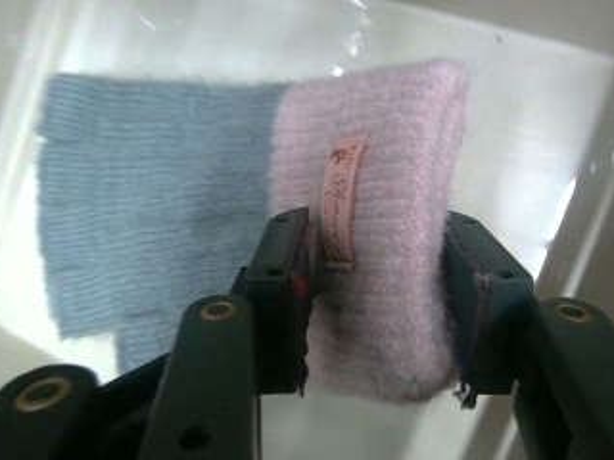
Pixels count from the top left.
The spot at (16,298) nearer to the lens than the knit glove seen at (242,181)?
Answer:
No.
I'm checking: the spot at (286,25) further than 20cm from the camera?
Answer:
No.
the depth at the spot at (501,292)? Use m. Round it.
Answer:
I'd say 0.07m.
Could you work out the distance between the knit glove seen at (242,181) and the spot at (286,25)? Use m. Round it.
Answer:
About 0.07m, straight-line.
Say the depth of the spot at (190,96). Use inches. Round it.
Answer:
Somewhere near 6in.
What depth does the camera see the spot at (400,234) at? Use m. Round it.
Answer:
Roughly 0.09m from the viewpoint.
